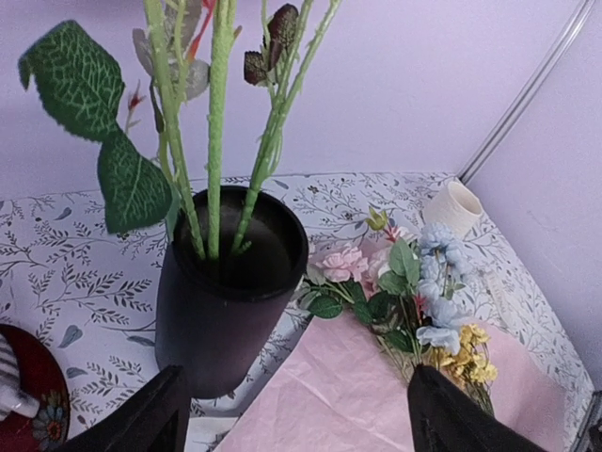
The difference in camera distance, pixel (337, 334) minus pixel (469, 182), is -18.3 inches.
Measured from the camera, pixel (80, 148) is 12.9 inches away.
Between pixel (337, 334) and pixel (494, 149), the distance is 27.6 inches.
